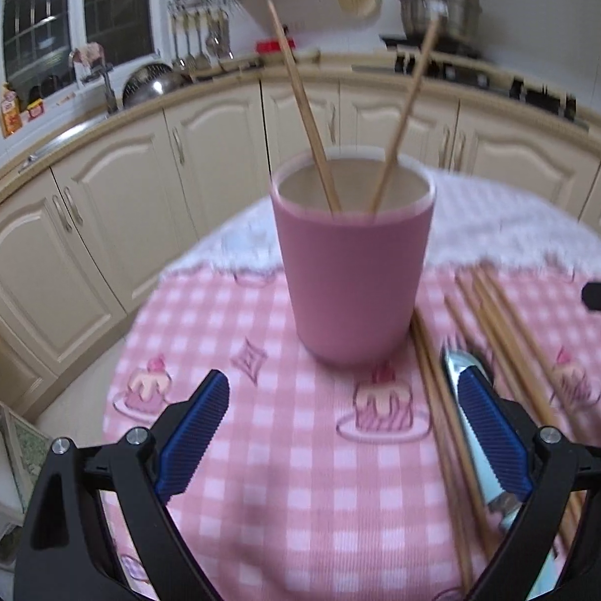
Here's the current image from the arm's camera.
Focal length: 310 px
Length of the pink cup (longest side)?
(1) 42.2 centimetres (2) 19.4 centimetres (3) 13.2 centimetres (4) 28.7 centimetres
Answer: (3)
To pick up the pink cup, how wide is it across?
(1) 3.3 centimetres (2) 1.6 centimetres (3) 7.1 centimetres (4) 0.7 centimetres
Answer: (3)
